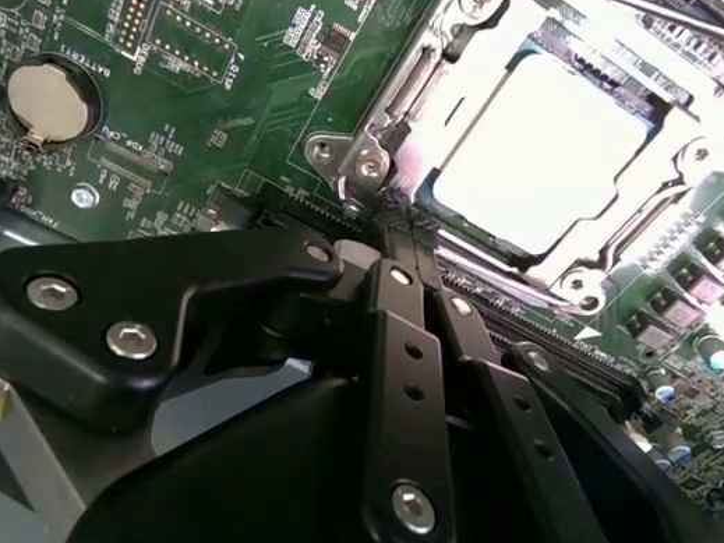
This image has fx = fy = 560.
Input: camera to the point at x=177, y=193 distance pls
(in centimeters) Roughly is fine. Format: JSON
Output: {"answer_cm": 16}
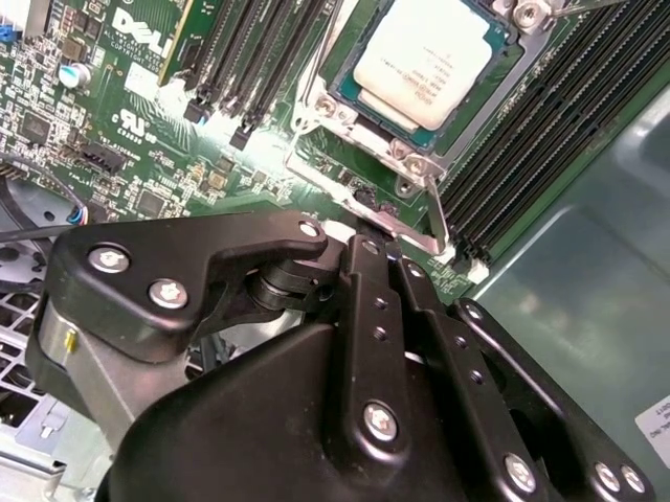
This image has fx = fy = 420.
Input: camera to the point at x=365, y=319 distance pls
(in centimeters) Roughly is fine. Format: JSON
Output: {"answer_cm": 9}
